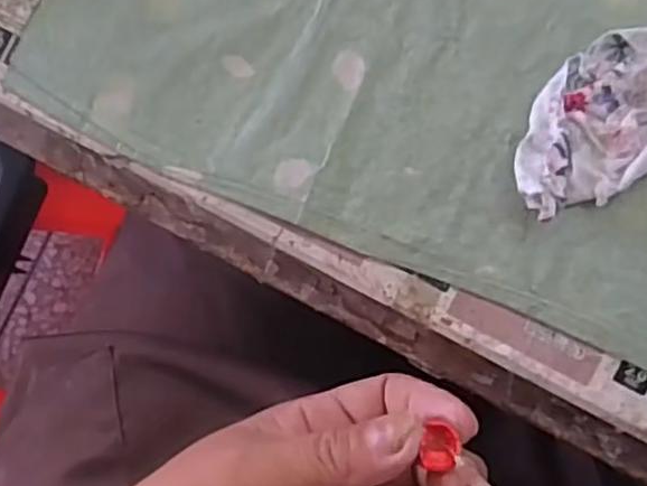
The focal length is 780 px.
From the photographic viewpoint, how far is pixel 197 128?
31.0 centimetres

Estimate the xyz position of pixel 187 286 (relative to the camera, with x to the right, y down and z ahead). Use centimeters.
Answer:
(-7.6, 2.4, 42.6)

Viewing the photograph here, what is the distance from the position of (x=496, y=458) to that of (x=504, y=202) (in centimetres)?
18.4

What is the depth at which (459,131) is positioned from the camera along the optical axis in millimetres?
304

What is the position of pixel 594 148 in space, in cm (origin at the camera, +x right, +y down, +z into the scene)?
(9.9, -3.4, 29.4)

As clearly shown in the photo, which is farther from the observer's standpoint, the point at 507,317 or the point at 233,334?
the point at 233,334

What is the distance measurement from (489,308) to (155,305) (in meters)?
0.20

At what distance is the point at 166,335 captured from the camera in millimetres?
414

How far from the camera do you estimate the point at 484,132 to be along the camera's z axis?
30.4cm

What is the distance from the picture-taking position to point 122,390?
1.333 ft

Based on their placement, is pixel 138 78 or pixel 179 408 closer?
pixel 138 78

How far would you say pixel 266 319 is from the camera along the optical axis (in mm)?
416

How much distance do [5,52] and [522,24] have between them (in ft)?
0.68

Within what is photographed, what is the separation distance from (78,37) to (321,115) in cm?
10.5

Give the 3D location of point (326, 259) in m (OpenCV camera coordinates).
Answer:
(0.000, 0.007, 0.304)

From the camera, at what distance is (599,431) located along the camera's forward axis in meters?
0.31

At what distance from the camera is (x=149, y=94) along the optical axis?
1.015ft

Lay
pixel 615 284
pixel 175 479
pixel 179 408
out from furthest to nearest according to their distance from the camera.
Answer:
pixel 179 408 → pixel 615 284 → pixel 175 479

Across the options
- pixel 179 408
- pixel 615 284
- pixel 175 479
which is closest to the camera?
pixel 175 479

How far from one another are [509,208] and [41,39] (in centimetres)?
19.9

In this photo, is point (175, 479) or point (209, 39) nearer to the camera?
point (175, 479)

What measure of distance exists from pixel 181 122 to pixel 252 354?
147 millimetres

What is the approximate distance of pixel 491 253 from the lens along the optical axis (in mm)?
300
